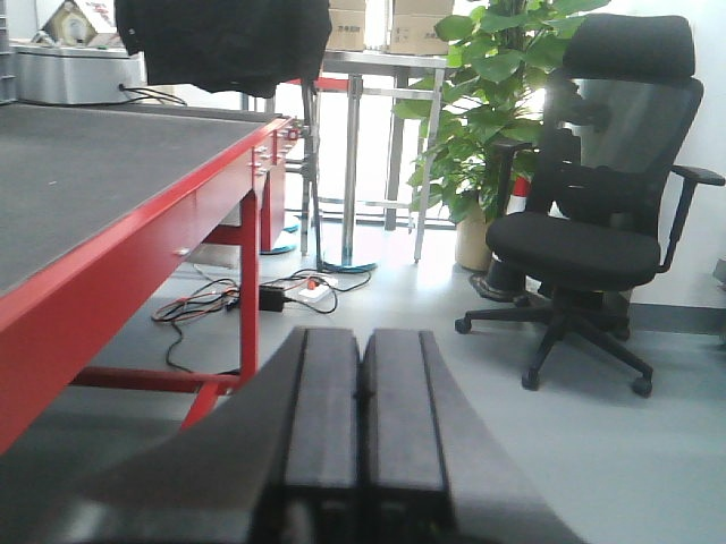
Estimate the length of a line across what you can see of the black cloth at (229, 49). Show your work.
Physical size ≈ 54.7 cm
Opposite edges: (126, 49), (324, 49)
Apparent size = 324 − 126 = 198 px
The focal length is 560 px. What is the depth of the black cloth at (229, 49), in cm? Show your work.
Distance = focal length × physical size / apparent size = 560 × 54.7 / 198 = 154.7 cm
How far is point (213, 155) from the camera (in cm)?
101.0
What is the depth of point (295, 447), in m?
0.080
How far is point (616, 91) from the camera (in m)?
1.927
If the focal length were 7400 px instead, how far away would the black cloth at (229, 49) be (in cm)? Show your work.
Distance = focal length × physical size / apparent size = 7400 × 54.7 / 198 = 2044.3 cm
